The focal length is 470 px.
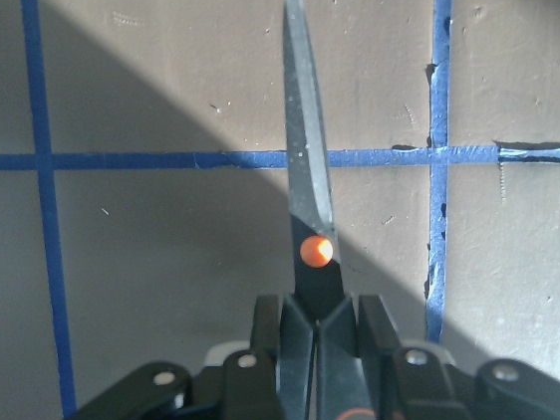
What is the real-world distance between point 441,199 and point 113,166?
7.86 inches

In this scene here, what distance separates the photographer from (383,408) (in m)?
0.124

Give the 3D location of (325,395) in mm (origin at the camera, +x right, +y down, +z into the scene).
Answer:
(14, 56, 141)

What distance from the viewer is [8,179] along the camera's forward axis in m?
0.287

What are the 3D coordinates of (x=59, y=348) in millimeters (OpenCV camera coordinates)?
(-143, 90, 304)

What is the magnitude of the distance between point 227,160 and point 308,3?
0.101m

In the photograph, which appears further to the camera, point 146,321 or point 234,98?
point 146,321

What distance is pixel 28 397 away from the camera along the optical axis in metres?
0.310

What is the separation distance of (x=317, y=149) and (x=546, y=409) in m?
0.090

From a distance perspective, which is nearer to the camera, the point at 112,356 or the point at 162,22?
the point at 162,22

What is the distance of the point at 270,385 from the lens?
0.321 feet

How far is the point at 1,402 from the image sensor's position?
1.023 feet

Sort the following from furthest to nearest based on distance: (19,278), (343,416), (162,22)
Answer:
(19,278), (162,22), (343,416)

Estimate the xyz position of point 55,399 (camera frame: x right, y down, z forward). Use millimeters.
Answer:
(-149, 126, 310)

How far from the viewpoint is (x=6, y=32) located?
27.3 centimetres

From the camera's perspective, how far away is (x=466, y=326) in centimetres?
29.2

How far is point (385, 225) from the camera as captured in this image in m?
0.283

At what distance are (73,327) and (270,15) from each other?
22.9 centimetres

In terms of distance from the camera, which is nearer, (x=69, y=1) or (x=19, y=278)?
(x=69, y=1)

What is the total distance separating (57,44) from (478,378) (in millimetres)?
277

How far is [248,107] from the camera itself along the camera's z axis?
0.901 ft

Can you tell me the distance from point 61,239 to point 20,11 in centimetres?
13.6

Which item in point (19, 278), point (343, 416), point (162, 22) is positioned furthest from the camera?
point (19, 278)
